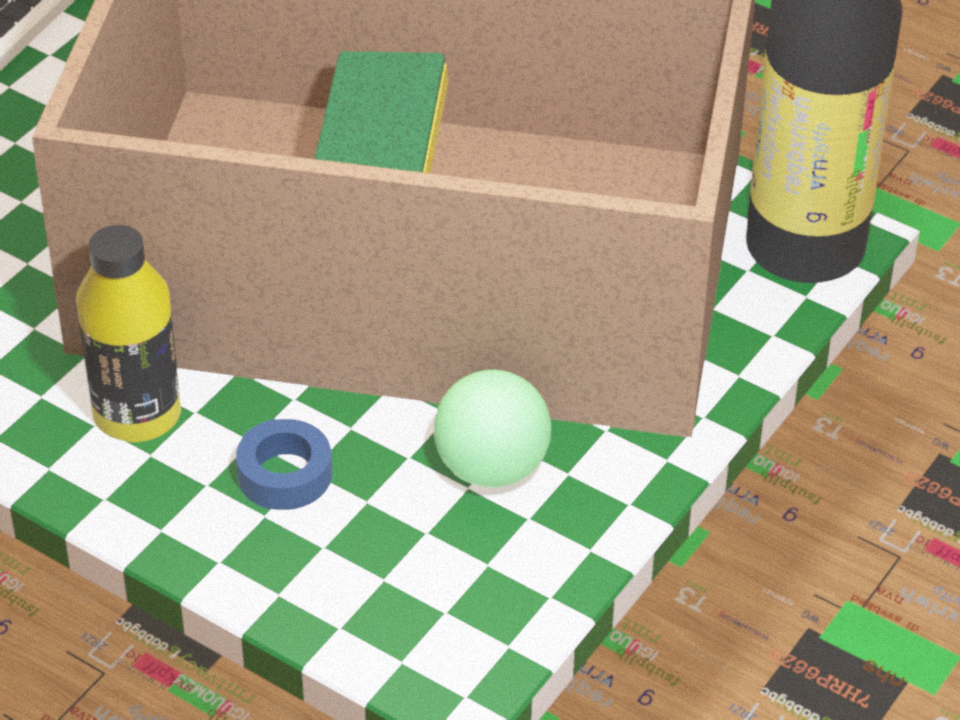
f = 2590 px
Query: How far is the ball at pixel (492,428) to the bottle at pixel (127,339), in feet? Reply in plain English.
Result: About 0.7 feet.
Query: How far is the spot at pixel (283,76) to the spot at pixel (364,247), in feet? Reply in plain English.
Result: About 0.9 feet.
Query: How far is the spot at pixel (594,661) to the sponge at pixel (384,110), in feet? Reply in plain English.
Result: About 2.8 feet.
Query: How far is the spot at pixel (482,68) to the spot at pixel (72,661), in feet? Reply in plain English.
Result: About 2.8 feet.
